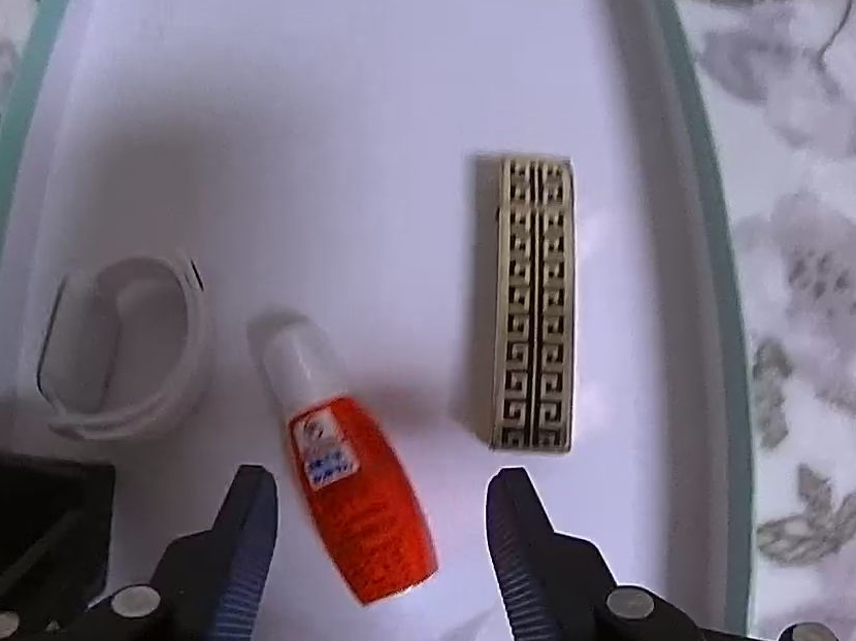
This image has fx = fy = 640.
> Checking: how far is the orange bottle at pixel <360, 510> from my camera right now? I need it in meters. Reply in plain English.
Along the camera's viewing axis, the orange bottle at pixel <360, 510> is 0.15m out.
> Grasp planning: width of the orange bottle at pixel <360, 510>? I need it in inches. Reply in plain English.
The orange bottle at pixel <360, 510> is approximately 1in in width.
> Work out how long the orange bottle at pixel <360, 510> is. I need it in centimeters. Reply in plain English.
Physically, the orange bottle at pixel <360, 510> is about 8cm in length.
